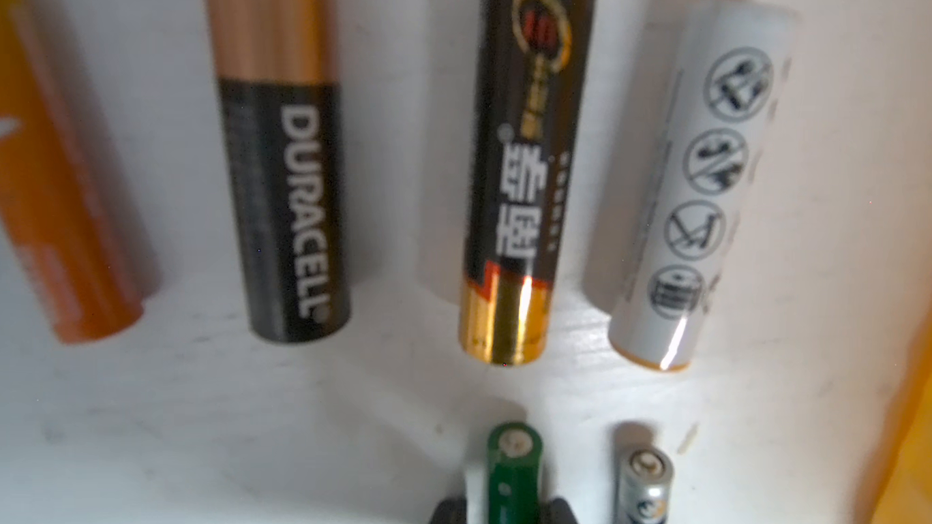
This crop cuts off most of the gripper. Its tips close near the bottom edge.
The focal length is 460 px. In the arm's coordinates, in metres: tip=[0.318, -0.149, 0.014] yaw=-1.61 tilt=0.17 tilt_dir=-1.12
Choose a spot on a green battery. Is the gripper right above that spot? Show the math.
Green battery: pixel (514, 441)
Going straight down, the gripper lands at: (507, 518)
Gap right in the picture ≈ 0.001 m
Gap up in the picture ≈ 0.023 m
Picture right, in the arm's axes = (cos(yaw), sin(yaw)) = (cos(-1.61), sin(-1.61)) = (-0.039, -0.999)
Picture up, in the arm's axes = (-sin(yaw), cos(yaw)) = (0.999, -0.039)
Move = gap right × picture right + gap up × picture up = 0.001 × (-0.039, -0.999) + 0.023 × (0.999, -0.039) = (0.023, -0.002) m
New position = tip + move = (0.318, -0.149) + (0.023, -0.002) = (0.341, -0.151) m
Distance to move = √(0.023² + (-0.002)²) = 0.023 m
Lined up (within 0.02 m)? 0.023 ≥ 0.02, so no
